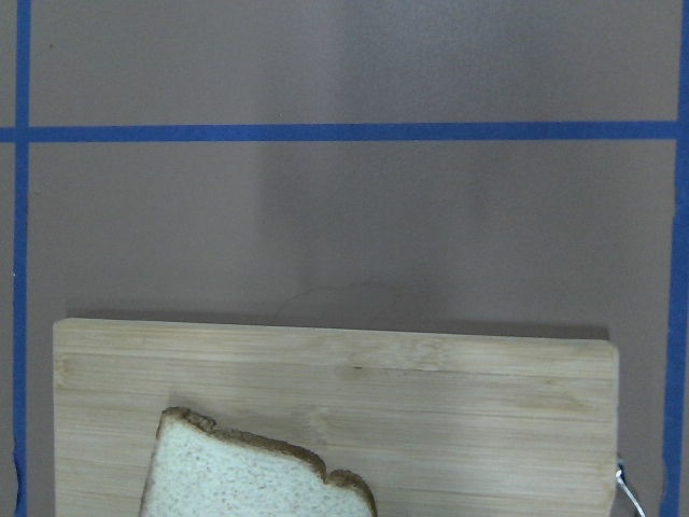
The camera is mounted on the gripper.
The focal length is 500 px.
Seen from the camera, point 447,142 lies at a depth of 28.8 cm.
Measured from the camera, point 503,16 is 28.2 cm away.
The vector from point 503,16 to point 447,142 has a length of 7.7 cm.
Point 468,167 appears at a camera distance of 28.7 cm.
